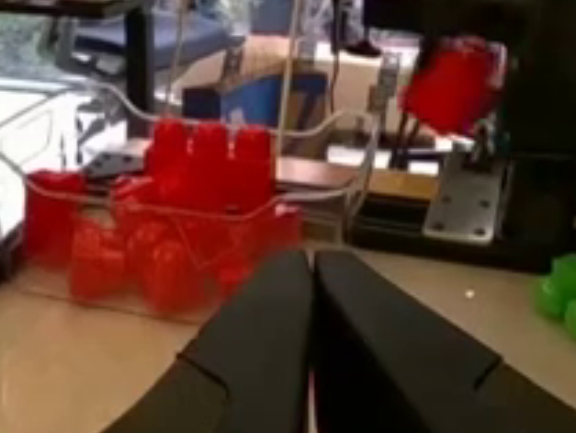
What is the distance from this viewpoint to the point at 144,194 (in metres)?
0.643

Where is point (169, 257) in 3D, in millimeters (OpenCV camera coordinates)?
(-79, 27, 589)

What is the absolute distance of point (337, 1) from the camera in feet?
3.426

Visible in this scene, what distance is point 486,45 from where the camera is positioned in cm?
44.3

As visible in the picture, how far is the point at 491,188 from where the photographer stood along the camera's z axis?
739 mm

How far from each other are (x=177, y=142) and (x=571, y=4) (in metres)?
0.343

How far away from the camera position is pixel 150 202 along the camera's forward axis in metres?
0.641

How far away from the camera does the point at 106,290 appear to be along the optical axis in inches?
23.93

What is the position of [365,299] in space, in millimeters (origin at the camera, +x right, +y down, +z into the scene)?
(7, 8, 90)

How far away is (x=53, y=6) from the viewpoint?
74.46 inches

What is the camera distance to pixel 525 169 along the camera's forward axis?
660 millimetres

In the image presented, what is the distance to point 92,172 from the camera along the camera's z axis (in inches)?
29.76

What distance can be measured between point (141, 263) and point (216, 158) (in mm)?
101

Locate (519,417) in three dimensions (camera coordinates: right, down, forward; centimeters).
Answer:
(1.7, 1.4, 6.8)

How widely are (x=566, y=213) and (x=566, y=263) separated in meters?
0.059

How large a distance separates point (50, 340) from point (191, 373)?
0.505 m
